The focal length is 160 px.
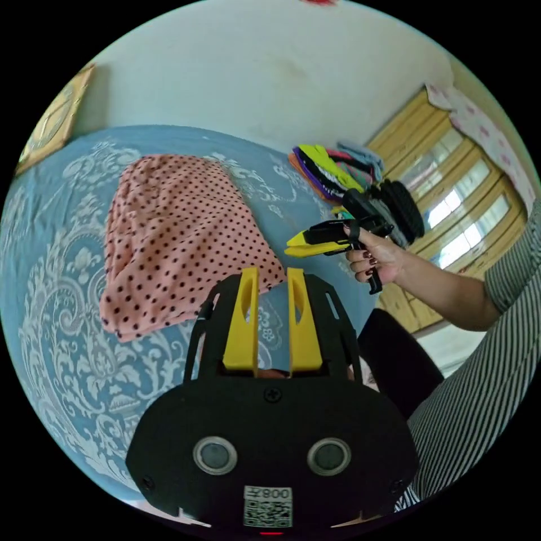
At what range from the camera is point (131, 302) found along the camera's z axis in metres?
0.175

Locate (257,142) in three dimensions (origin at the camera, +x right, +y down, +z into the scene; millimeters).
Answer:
(-118, -1018, 960)

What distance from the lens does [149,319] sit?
0.177 meters

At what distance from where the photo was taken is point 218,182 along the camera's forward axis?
41.4cm

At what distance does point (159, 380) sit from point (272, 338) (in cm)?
22.5

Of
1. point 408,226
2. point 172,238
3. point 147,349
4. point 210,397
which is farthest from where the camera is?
point 408,226

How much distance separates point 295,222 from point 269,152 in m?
0.776

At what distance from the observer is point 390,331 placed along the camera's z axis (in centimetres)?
49.3

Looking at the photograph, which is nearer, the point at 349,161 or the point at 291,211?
the point at 291,211

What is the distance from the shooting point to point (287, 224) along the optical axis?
55.2cm

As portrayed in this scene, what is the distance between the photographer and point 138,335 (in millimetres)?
177

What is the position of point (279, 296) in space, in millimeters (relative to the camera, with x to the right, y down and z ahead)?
(14, 51, 375)

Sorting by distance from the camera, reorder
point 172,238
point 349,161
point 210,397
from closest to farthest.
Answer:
point 210,397, point 172,238, point 349,161

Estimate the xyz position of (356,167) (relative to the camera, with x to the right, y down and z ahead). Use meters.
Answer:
(0.836, -1.083, 1.239)

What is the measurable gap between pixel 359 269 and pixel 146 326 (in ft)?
1.144

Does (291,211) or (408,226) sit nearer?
(291,211)

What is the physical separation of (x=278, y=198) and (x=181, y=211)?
0.423 meters

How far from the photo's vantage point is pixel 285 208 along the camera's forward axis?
611mm

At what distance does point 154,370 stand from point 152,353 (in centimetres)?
2.7

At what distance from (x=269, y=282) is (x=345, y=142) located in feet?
6.045

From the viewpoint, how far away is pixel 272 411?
42 mm

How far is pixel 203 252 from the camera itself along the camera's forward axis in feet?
0.944

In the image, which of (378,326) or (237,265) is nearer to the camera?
(237,265)
